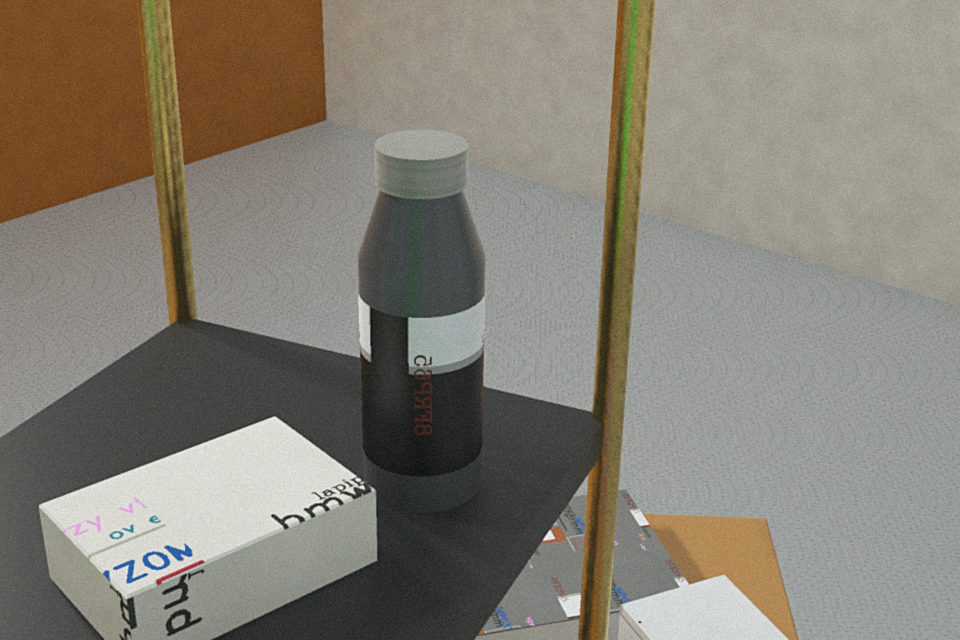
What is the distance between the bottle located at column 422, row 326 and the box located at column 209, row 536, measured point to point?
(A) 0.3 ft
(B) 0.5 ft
A
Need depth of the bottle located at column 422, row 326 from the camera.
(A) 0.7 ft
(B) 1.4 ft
B
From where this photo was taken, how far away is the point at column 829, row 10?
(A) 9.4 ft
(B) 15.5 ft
A
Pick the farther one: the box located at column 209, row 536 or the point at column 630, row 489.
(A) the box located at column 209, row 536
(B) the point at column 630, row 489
B
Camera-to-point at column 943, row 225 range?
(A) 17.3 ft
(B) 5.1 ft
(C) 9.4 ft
C
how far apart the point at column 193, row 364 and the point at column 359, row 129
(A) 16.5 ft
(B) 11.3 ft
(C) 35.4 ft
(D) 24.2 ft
B
